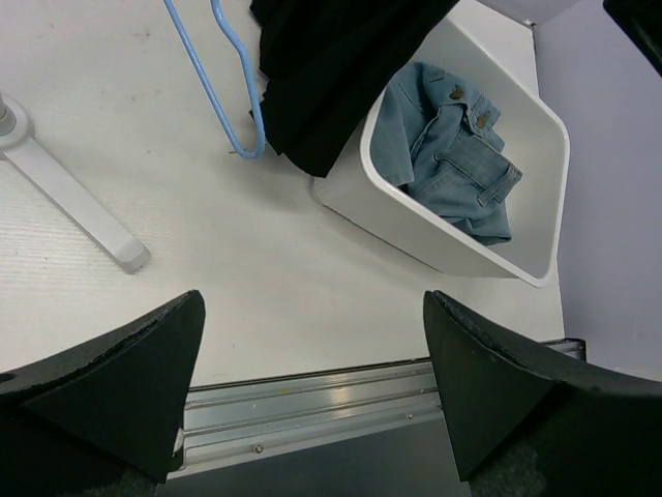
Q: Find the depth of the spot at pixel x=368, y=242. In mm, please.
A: 612 mm.
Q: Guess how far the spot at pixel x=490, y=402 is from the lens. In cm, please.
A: 8.9 cm.
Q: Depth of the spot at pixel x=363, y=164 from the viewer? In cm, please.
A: 41.2 cm.
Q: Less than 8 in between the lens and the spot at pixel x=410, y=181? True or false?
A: False.
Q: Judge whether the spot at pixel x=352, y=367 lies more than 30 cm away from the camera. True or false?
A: True.
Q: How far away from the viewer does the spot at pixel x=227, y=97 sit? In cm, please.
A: 52.3 cm.
